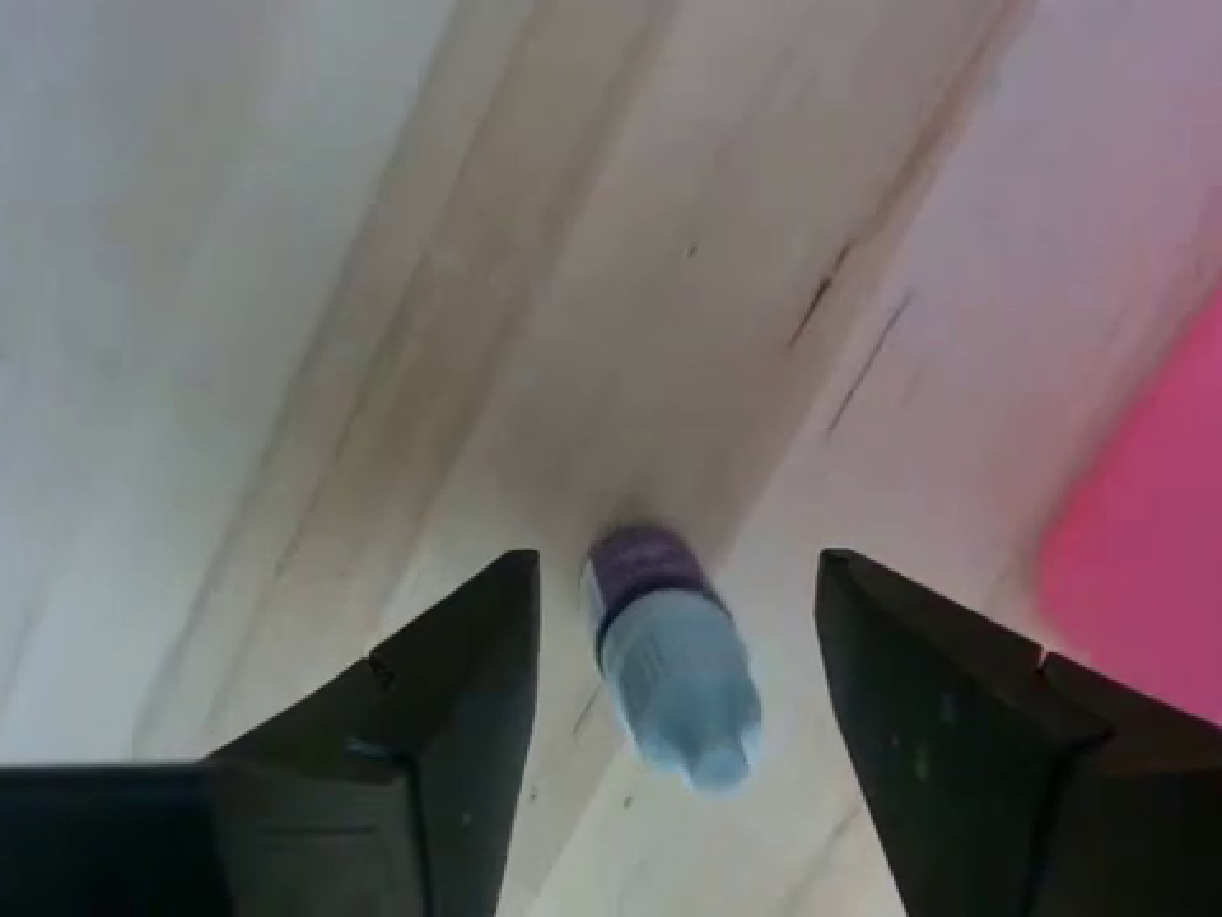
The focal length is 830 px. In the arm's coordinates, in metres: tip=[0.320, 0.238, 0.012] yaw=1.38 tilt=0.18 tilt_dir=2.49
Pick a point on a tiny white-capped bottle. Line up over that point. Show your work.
Tiny white-capped bottle: at (675, 663)
Where the gripper would land: (699, 601)
Offset right in the picture ≈ -0.005 m
Offset up in the picture ≈ -0.002 m
Picture right, in the arm's axes = (cos(yaw), sin(yaw)) = (cos(1.38), sin(1.38)) = (0.190, 0.982)
Picture up, in the arm's axes = (-sin(yaw), cos(yaw)) = (-0.982, 0.190)
Move = offset right × picture right + offset up × picture up = -0.005 × (0.190, 0.982) + (-0.002) × (-0.982, 0.190) = (0.001, -0.005) m
New position = tip + move = (0.320, 0.238) + (0.001, -0.005) = (0.321, 0.233) m
Length of the move = √(0.001² + (-0.005)²) = 0.005 m
Lined up before the move (within 0.02 m)? 0.005 < 0.02, so yes
